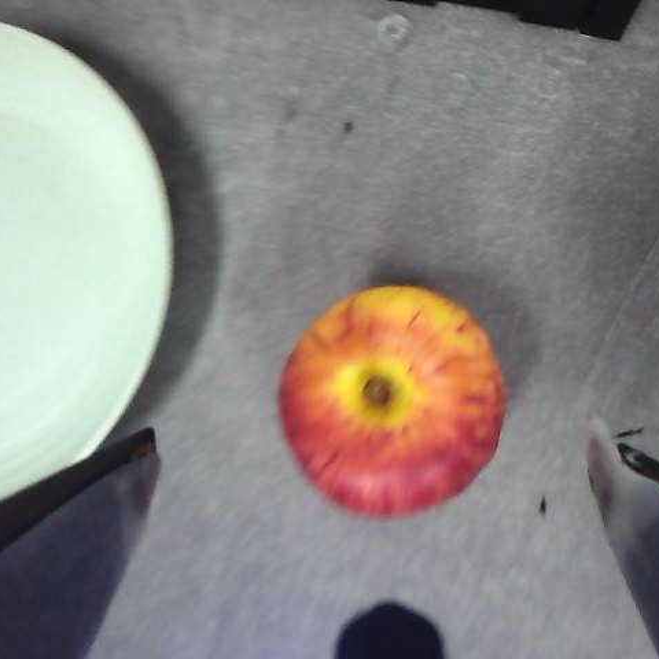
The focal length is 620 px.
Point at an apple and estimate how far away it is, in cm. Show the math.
Location: (391, 398)
Opposite edges: (353, 294), (431, 505)
Apparent size = √((431 - 353)² + (505 - 294)²) = 225 px
Physical size ≈ 6.5 cm
Depth = focal length · physical size / apparent size = 620 · 6.5 / 225 = 17.9 cm
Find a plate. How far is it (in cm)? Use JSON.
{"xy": [54, 223], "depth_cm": 24.8}
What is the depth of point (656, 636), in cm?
10.9
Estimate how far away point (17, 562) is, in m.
0.085
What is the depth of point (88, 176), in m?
0.246
